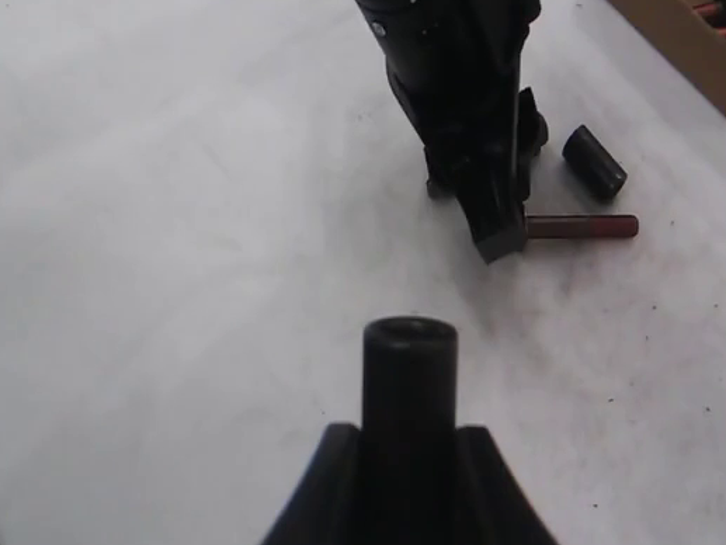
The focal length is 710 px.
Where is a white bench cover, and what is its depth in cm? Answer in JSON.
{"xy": [145, 240], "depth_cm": 35.3}
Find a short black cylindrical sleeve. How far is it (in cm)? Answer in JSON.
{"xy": [410, 372], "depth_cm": 10.8}
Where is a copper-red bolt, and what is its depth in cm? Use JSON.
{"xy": [586, 225], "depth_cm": 35.5}
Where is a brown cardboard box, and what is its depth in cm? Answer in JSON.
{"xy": [712, 77], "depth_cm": 39.3}
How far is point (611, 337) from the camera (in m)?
0.336
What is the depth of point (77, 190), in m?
0.363
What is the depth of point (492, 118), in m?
0.285
